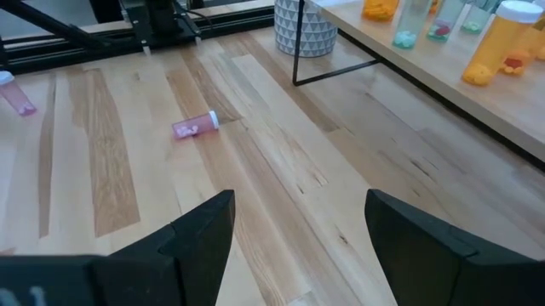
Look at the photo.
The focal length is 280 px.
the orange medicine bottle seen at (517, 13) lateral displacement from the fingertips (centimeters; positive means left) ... -16.2
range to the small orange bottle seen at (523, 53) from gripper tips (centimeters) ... 26.7
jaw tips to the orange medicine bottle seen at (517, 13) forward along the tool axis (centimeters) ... 12.5
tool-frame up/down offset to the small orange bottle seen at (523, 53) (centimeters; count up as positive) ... +5.4
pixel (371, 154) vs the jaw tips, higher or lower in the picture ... higher
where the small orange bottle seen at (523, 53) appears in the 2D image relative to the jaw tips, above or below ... above
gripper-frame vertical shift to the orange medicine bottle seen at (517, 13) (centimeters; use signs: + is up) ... +8.2
